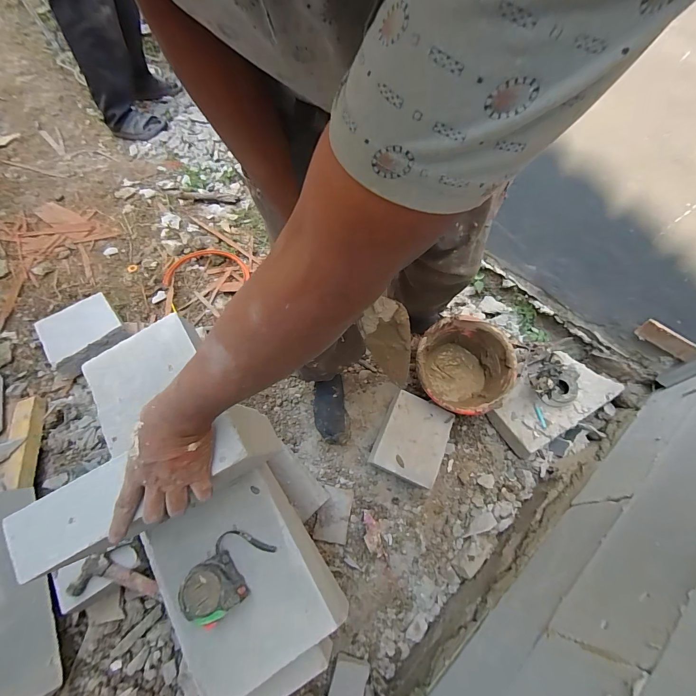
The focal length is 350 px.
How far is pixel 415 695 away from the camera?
0.62 meters

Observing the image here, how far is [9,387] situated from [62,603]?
2.136 feet

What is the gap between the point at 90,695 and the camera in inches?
25.44

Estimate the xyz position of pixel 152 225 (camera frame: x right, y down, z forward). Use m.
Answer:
(-0.733, -0.459, 1.307)

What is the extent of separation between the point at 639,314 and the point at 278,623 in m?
1.01

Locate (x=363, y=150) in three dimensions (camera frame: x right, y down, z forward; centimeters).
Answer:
(0.7, -8.2, 14.5)

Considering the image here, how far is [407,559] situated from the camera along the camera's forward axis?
2.744ft

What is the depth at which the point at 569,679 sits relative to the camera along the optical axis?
411 mm

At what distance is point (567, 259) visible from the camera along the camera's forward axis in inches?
36.26

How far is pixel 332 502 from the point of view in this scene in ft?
2.87

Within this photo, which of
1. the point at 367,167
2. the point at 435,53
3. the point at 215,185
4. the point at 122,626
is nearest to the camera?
the point at 435,53

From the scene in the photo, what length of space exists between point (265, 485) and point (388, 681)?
0.55 metres

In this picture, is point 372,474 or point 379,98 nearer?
point 379,98

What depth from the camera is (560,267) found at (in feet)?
3.11

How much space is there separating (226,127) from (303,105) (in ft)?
0.29

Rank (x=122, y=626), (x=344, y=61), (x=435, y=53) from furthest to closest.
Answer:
(x=122, y=626) > (x=344, y=61) > (x=435, y=53)

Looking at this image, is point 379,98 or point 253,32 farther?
point 253,32

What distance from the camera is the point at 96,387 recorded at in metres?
0.63

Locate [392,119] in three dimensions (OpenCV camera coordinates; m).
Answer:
(0.017, -0.088, 0.134)

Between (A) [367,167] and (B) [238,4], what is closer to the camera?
(A) [367,167]

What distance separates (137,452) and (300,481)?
54.0cm

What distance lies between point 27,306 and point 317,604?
1287 millimetres

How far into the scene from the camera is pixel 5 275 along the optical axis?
3.880ft
